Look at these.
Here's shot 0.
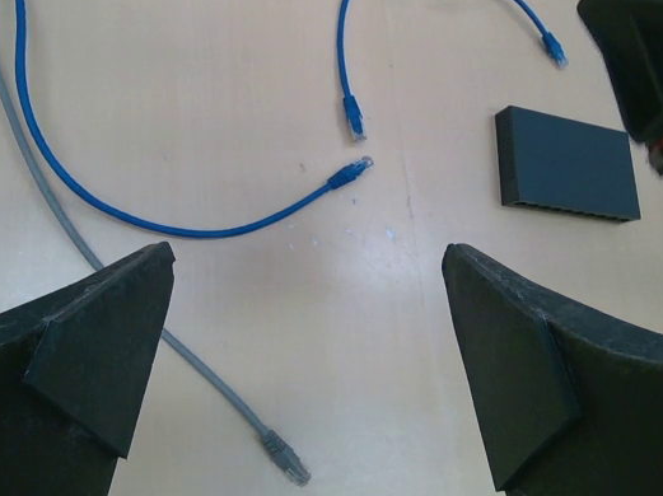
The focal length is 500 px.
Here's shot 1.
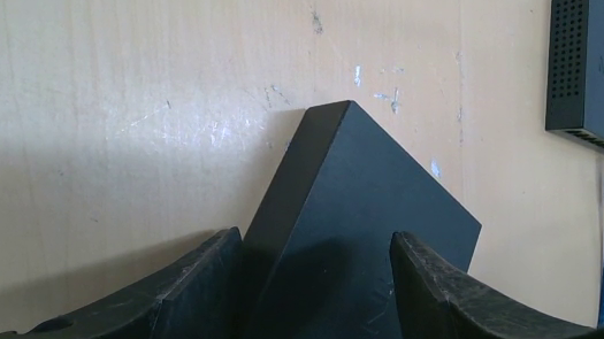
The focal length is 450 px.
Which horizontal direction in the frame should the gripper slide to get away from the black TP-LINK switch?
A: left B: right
A
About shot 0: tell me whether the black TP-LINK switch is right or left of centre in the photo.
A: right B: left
A
